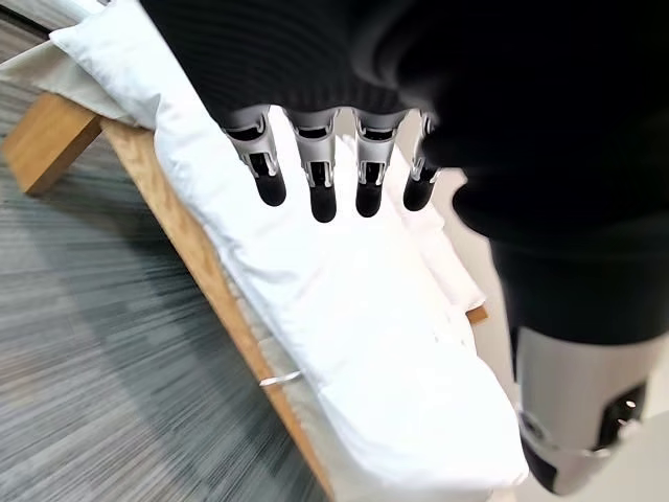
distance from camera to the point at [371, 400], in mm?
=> 524
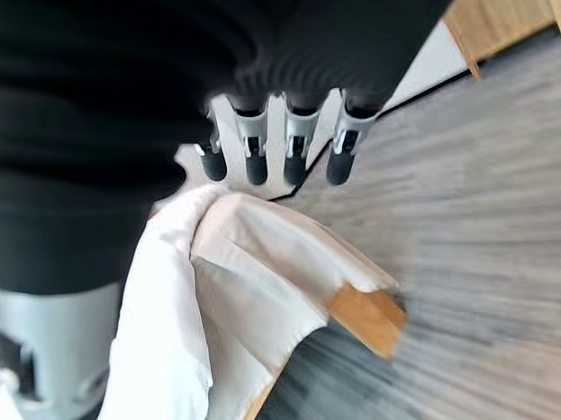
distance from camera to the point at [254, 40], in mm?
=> 64
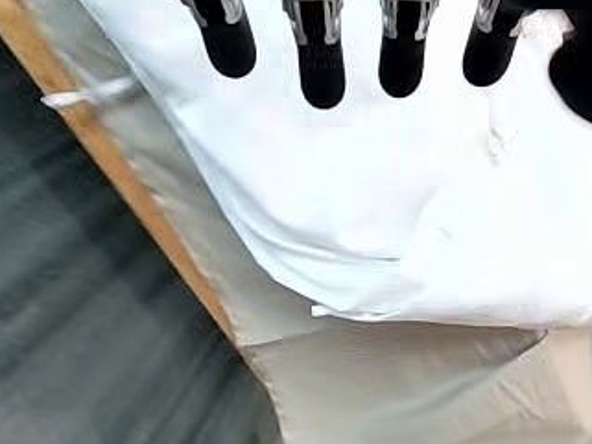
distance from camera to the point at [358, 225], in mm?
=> 392
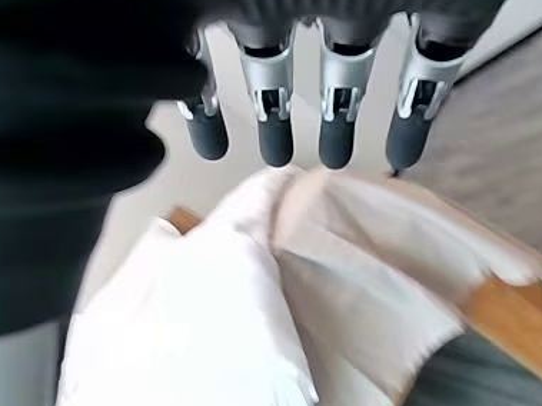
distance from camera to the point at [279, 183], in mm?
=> 736
